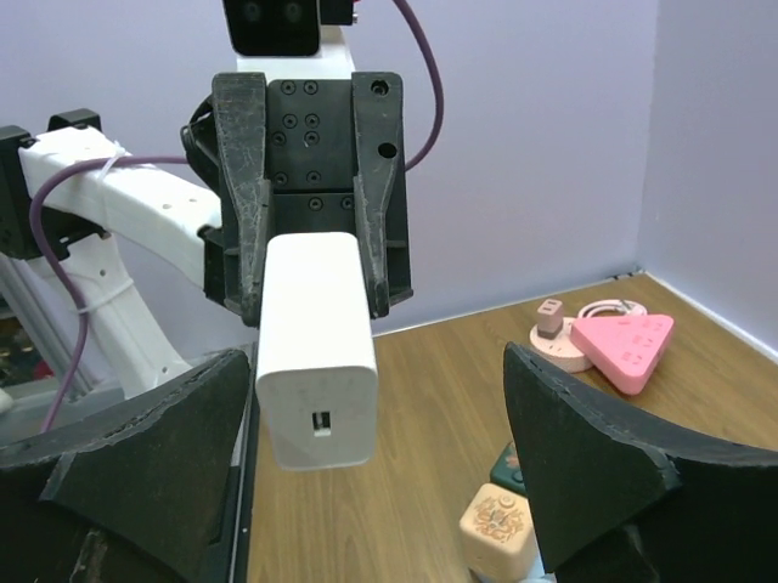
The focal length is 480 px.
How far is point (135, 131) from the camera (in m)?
0.651
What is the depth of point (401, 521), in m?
0.520
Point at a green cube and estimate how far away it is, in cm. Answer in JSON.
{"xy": [506, 474], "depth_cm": 44.9}
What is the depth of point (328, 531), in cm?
52.4
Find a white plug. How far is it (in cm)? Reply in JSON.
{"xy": [317, 371], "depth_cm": 12.4}
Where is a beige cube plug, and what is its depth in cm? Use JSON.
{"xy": [495, 525], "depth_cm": 40.4}
